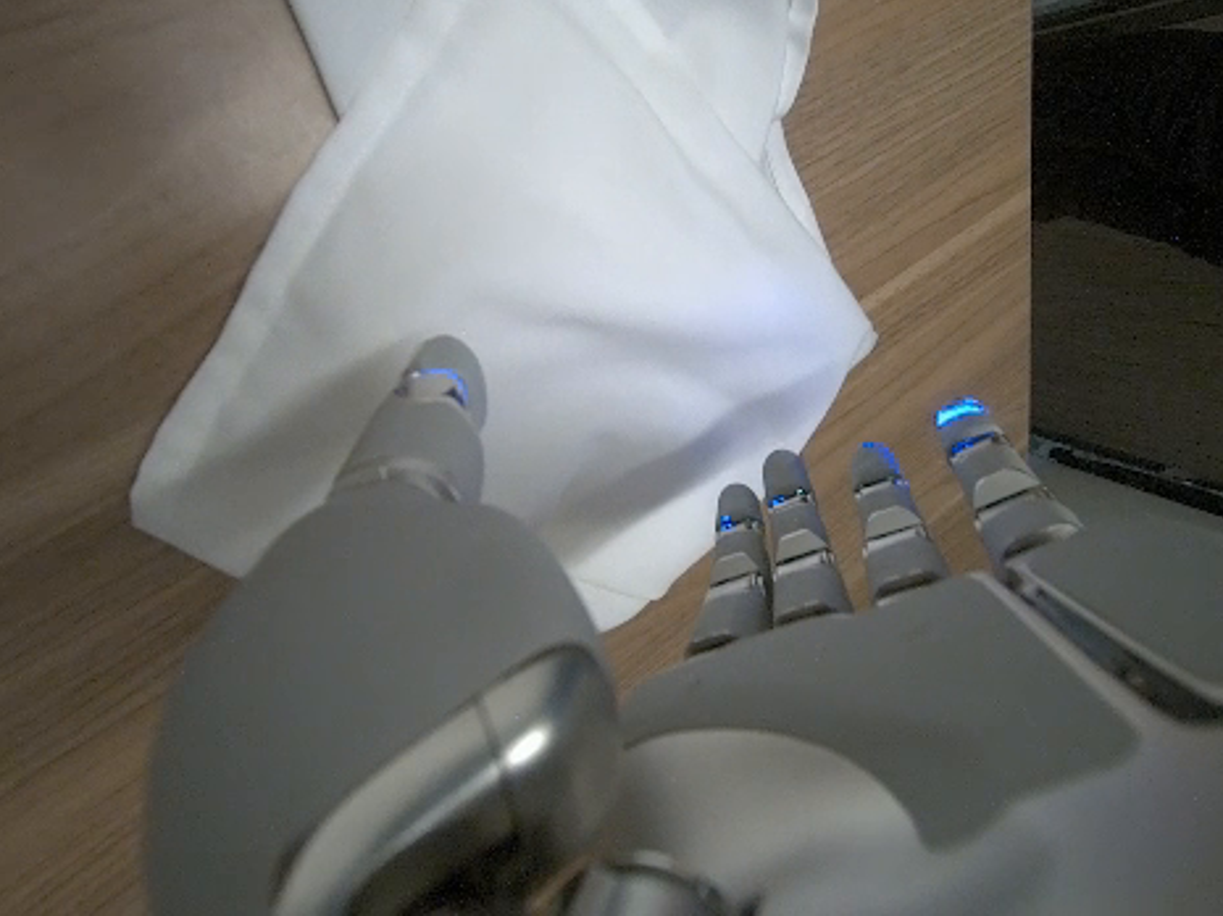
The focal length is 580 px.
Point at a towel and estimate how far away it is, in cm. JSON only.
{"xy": [569, 206], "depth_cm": 19.3}
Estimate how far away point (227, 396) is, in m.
0.187
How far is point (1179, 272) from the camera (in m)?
1.256
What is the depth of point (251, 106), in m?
0.175
